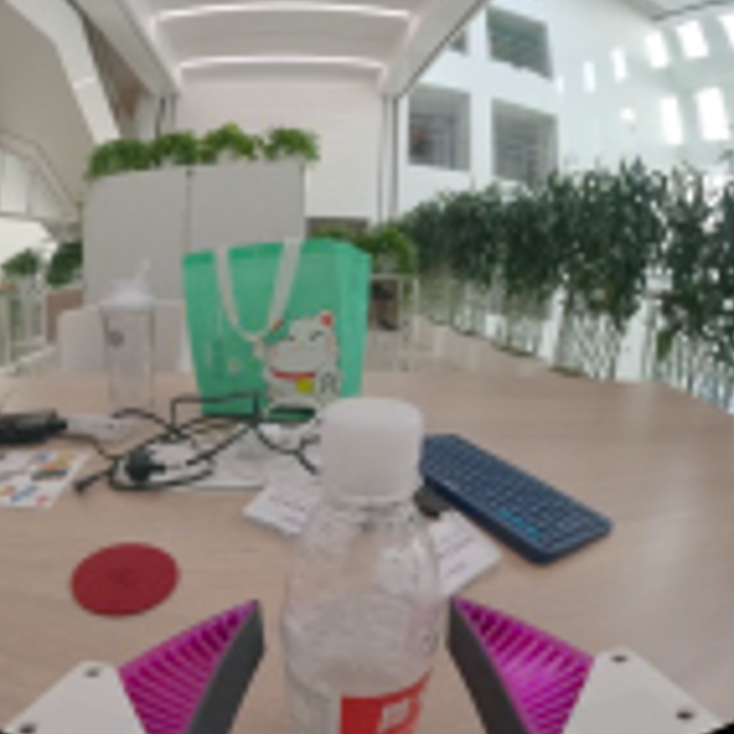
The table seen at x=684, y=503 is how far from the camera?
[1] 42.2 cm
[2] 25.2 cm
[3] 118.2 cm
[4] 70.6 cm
1
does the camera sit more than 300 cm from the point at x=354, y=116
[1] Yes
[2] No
1
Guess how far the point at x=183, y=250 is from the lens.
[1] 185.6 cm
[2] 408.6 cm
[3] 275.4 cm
3
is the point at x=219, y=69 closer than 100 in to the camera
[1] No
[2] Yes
1
